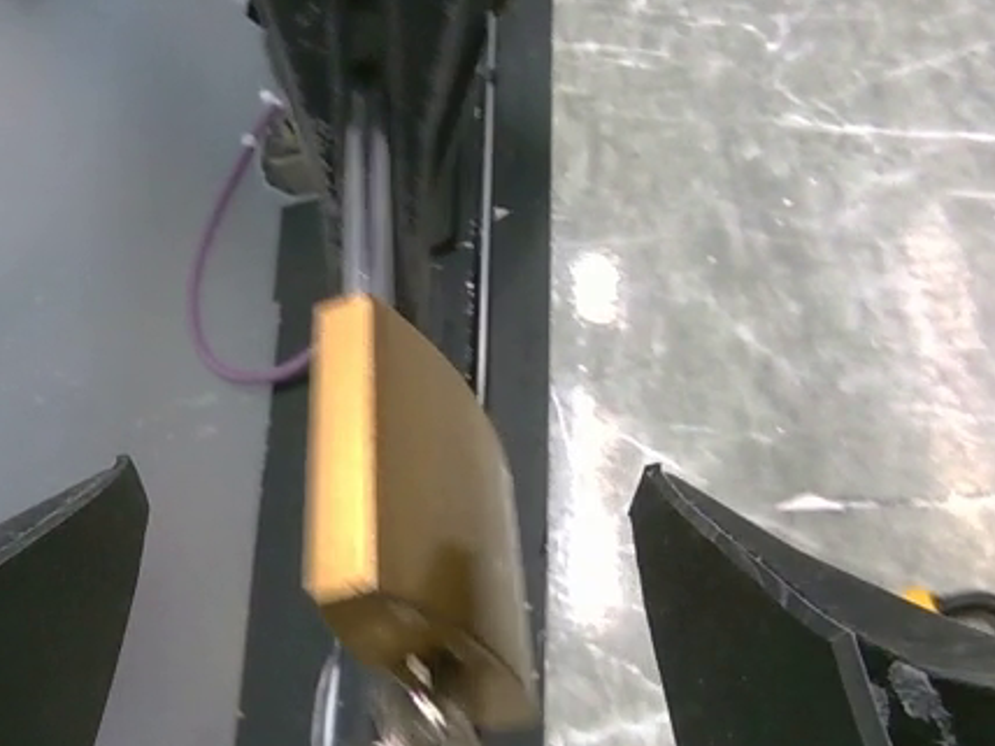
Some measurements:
**Question:** Is the brass lock within a radius of 1.9 centimetres around the gripper fingertips?
**Answer:** no

